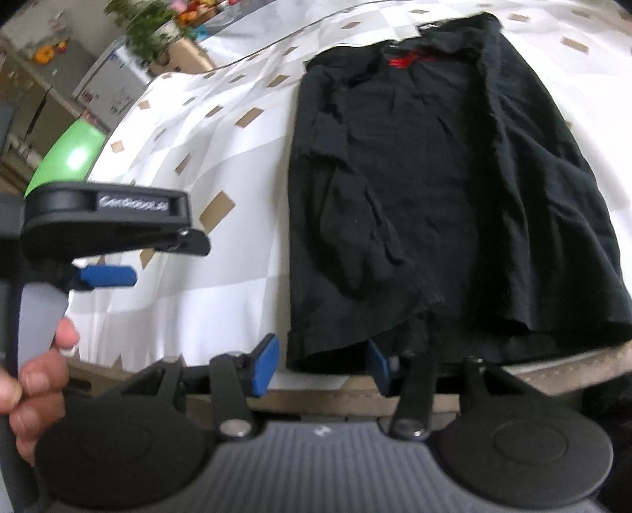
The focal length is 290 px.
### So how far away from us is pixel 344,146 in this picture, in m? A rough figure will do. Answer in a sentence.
Relative to the camera, pixel 344,146 sits at a depth of 0.27 meters.

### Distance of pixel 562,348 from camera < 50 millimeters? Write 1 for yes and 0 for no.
0

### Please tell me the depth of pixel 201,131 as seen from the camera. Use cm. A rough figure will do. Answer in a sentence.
The estimated depth of pixel 201,131 from the camera is 52 centimeters.

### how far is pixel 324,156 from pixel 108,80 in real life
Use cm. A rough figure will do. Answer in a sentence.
Pixel 108,80 and pixel 324,156 are 193 centimeters apart.

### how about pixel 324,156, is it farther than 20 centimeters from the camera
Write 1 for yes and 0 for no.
1

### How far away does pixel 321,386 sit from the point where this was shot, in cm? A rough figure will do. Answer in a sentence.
In camera coordinates, pixel 321,386 has a depth of 18 centimeters.

